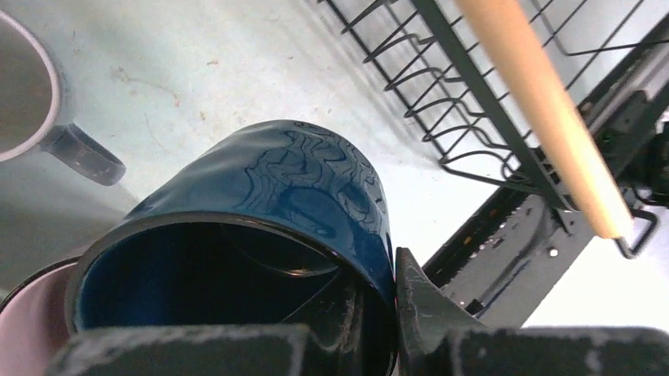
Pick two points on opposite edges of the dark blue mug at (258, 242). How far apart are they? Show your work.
Actual size ≈ 6.7 cm
Opposite edges: (130, 213), (392, 273)
Apparent size = √((392 − 130)² + (273 − 213)²) = 269 px
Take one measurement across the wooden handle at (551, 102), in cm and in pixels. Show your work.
Actual size ≈ 1.8 cm
Opposite edges: (526, 117), (567, 93)
Apparent size = √((567 − 526)² + (117 − 93)²) = 48 px
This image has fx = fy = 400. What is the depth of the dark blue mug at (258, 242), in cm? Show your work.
Distance from the camera = focal length × actual size ÷ apparent size = 400 × 6.7 ÷ 269 = 10.0 cm
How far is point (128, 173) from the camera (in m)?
0.258
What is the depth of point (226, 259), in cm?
16.0
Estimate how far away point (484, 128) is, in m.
0.385
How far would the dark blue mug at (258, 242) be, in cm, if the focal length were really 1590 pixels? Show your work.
Distance from the camera = focal length × actual size ÷ apparent size = 1590 × 6.7 ÷ 269 = 39.6 cm
